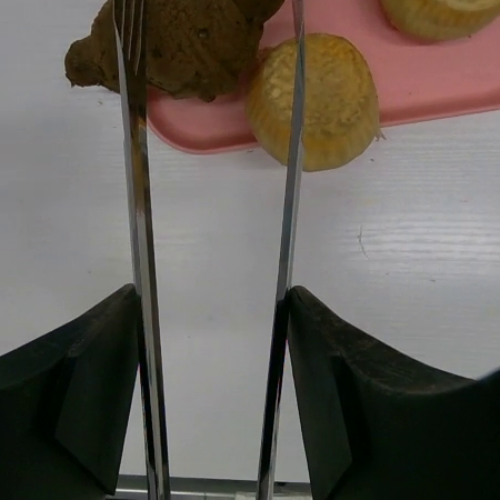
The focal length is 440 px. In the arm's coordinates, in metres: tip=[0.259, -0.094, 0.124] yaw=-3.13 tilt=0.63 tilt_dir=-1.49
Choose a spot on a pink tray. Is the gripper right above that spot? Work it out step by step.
Pink tray: at (490, 71)
Where the gripper would land: (233, 217)
Gap right in the image: about 0.139 m
Gap up in the image: about 0.080 m
Image right, in the arm's axes = (cos(yaw), sin(yaw)) = (cos(-3.13), sin(-3.13)) = (-1.000, -0.012)
Image up, in the arm's axes = (-sin(yaw), cos(yaw)) = (0.012, -1.000)
Move = gap right * image right + gap up * image up = 0.139 * (-1.000, -0.012) + 0.080 * (0.012, -1.000) = (-0.138, -0.082) m
Goal = tip + move = (0.259, -0.094) + (-0.138, -0.082) = (0.121, -0.176) m
Length of the move = sqrt((-0.138)^2 + (-0.082)^2) = 0.161 m
Lined up (within 0.02 m)? 0.161 >= 0.02, so no
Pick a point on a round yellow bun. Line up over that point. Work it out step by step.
Round yellow bun: at (431, 2)
Where the gripper would land: (233, 217)
Gap right in the image: about 0.091 m
Gap up in the image: about 0.106 m
Image right, in the arm's axes = (cos(yaw), sin(yaw)) = (cos(-3.13), sin(-3.13)) = (-1.000, -0.012)
Image up, in the arm's axes = (-sin(yaw), cos(yaw)) = (0.012, -1.000)
Move = gap right * image right + gap up * image up = 0.091 * (-1.000, -0.012) + 0.106 * (0.012, -1.000) = (-0.090, -0.107) m
Goal = tip + move = (0.259, -0.094) + (-0.090, -0.107) = (0.169, -0.201) m
Length of the move = sqrt((-0.090)^2 + (-0.107)^2) = 0.140 m
Lined up already (within 0.02 m)? 0.140 >= 0.02, so no
